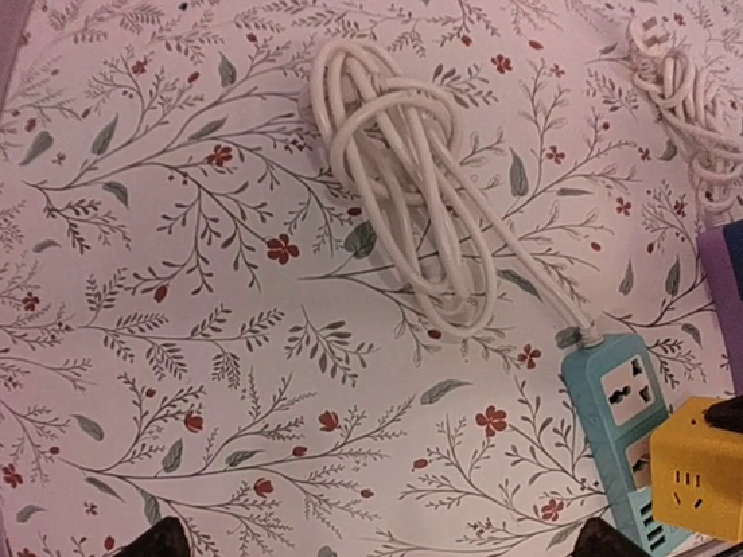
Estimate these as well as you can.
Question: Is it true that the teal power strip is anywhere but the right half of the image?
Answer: no

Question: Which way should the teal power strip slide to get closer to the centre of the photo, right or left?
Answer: left

